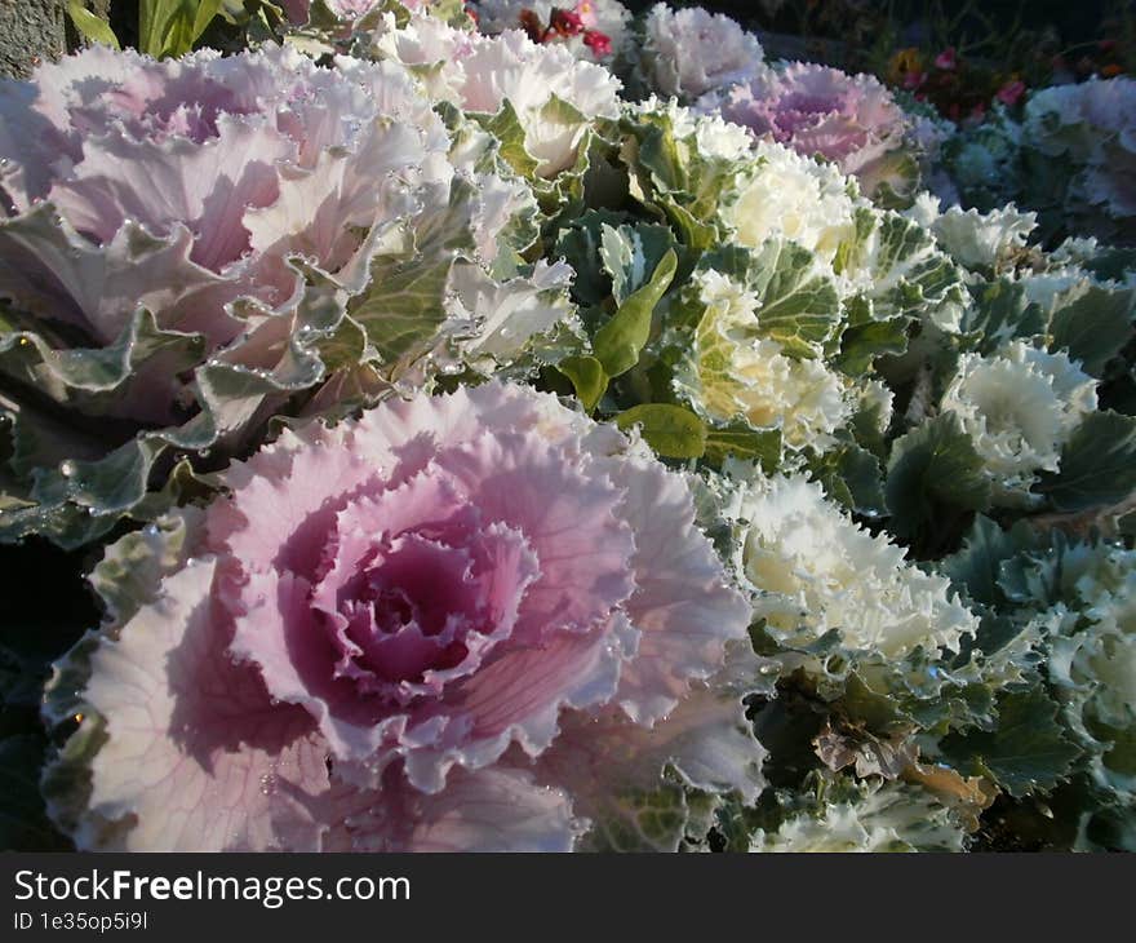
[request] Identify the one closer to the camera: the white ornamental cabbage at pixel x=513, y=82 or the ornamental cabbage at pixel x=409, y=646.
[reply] The ornamental cabbage.
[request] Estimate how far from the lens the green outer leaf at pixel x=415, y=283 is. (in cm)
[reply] 64.3 cm.
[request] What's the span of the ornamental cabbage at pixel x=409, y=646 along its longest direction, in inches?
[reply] 10.3 in.
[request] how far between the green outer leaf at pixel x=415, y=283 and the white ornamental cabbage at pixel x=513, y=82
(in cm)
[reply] 31.1 cm.
